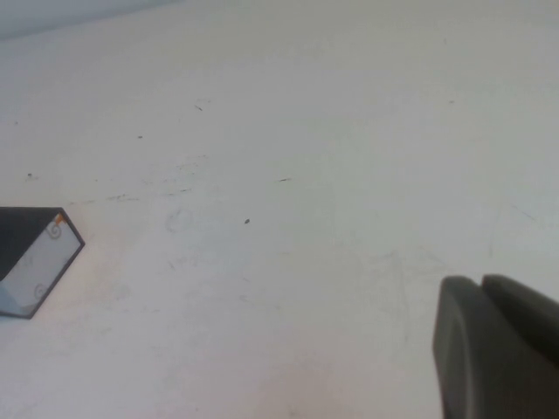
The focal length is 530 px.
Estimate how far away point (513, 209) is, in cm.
32.3
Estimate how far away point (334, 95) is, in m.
0.466
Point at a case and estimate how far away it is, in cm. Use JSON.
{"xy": [35, 263], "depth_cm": 34.4}
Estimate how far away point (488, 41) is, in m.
0.477
